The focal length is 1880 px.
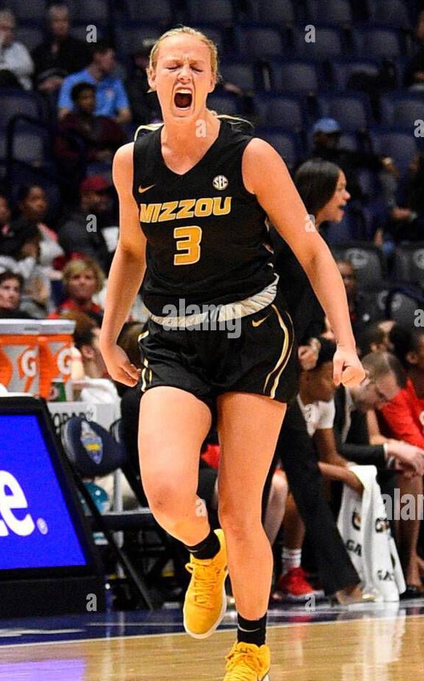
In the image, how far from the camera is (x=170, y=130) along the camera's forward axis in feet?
16.9

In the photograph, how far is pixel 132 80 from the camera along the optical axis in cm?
1513

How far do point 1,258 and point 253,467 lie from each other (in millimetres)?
7072

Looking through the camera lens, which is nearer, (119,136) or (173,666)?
(173,666)

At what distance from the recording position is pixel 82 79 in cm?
1458

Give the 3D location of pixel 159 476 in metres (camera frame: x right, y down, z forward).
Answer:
(-0.14, 0.36, 4.92)

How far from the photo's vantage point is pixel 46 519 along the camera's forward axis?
846 cm

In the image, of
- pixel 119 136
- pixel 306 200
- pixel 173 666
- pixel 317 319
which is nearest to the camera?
pixel 173 666

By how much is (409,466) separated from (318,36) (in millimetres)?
7452

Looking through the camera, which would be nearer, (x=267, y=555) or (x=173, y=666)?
(x=267, y=555)

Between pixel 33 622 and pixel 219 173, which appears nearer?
pixel 219 173

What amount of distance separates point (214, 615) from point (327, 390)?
4595mm

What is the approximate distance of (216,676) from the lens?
608cm

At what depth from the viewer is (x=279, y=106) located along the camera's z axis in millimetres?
15649

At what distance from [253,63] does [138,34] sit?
1058mm

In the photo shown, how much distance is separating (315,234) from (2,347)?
4.09 m

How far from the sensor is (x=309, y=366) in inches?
381

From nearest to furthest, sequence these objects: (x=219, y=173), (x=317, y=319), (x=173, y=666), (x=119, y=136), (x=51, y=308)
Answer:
(x=219, y=173) → (x=173, y=666) → (x=317, y=319) → (x=51, y=308) → (x=119, y=136)

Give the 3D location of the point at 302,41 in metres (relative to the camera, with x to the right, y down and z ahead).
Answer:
(0.81, -2.67, 16.82)

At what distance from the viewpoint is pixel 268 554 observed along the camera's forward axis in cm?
528

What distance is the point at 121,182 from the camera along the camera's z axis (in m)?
5.26

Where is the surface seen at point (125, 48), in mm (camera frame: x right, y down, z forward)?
(-717, -2423, 15599)

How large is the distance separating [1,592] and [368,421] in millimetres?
3043
